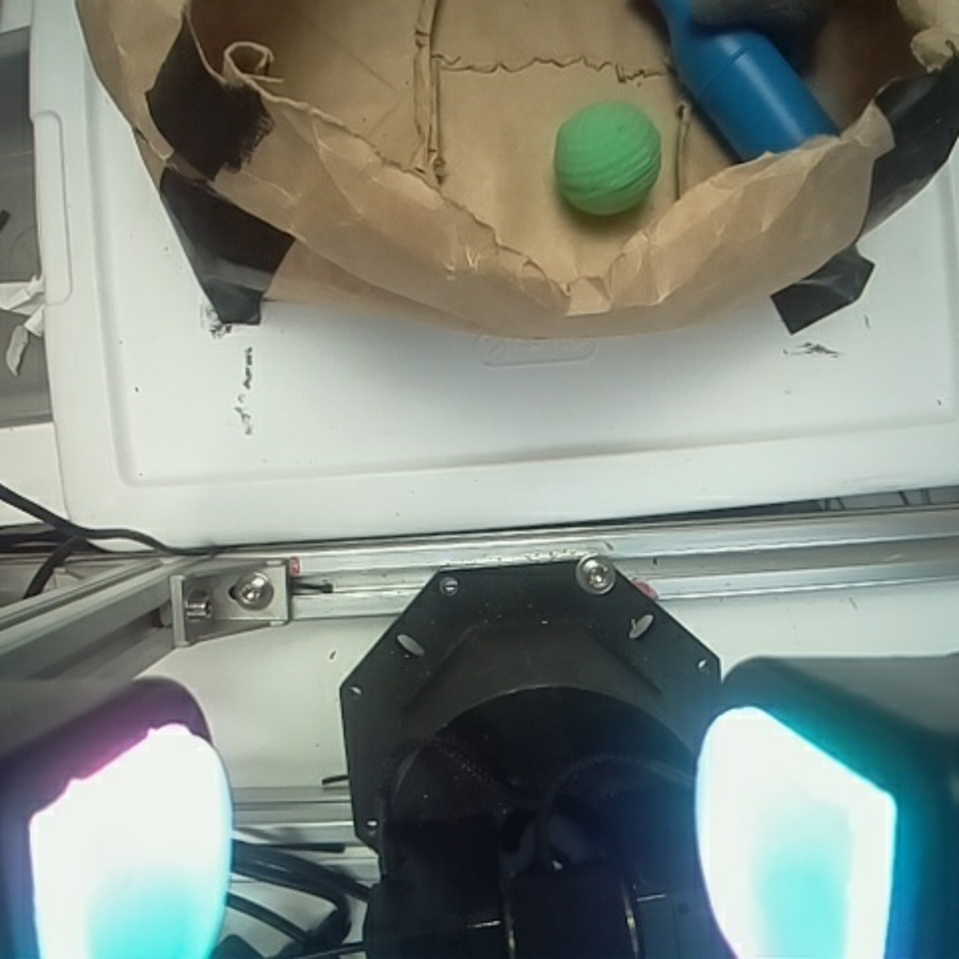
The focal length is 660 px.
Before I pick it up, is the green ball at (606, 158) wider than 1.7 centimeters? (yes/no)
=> yes
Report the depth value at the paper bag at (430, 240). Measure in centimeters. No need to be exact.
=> ~16 centimeters
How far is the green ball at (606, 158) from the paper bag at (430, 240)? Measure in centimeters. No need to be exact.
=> ~13 centimeters
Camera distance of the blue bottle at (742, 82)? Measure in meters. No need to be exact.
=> ~0.24 meters
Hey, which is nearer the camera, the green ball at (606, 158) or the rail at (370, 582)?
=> the green ball
